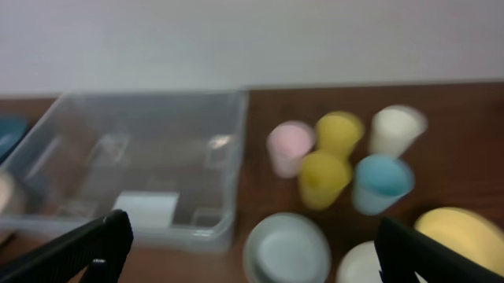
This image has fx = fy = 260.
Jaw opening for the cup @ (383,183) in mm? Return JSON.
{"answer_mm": 98}
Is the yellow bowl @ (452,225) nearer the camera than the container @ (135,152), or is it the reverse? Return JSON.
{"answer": "yellow bowl"}
